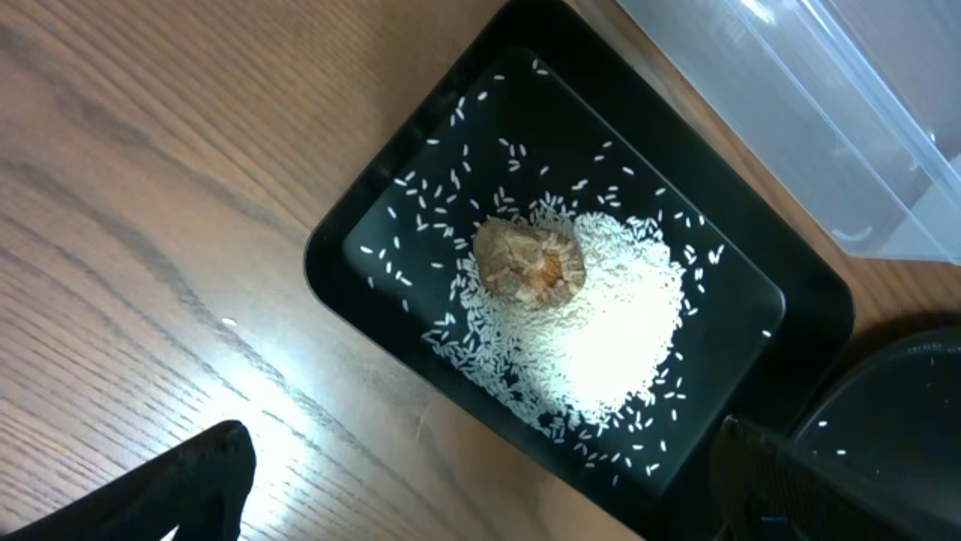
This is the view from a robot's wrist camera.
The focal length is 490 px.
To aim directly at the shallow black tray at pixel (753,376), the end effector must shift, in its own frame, down.
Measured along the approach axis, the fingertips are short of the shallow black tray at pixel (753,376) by 18.2 centimeters.
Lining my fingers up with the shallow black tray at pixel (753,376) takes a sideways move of 17.5 centimeters right.
